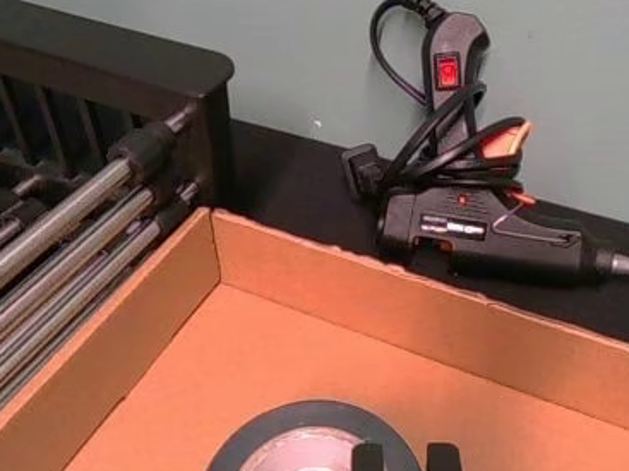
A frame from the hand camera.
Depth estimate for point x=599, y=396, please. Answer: about 23.0 cm
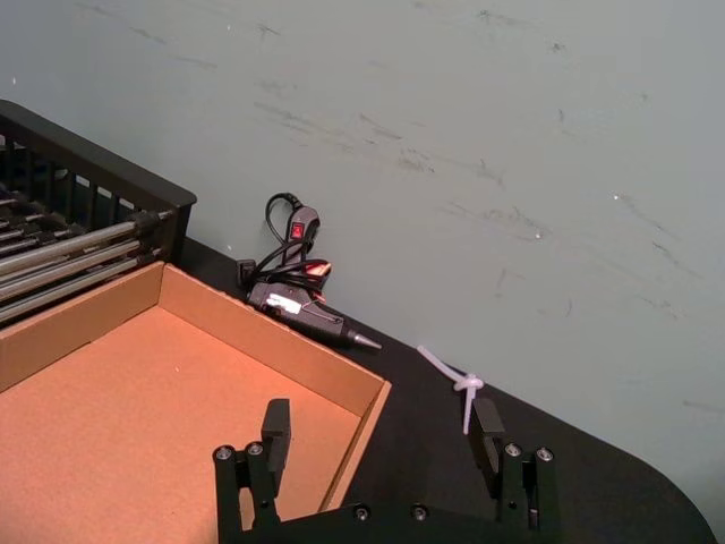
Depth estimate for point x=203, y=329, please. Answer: about 35.5 cm
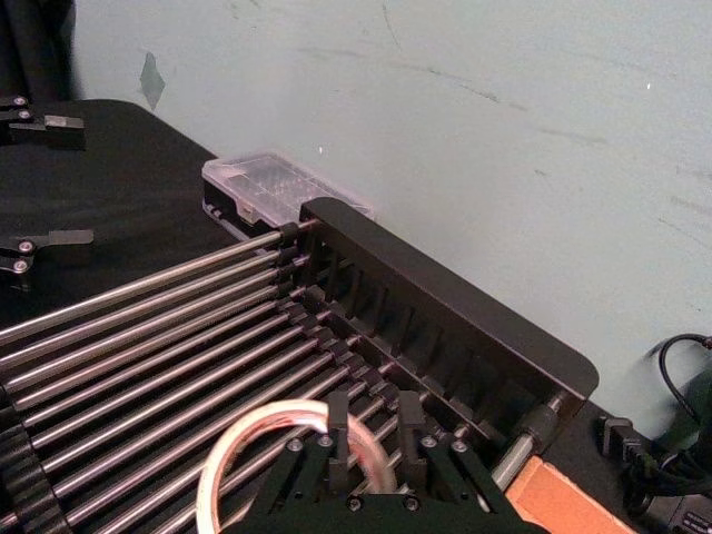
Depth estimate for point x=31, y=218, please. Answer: about 39.3 cm
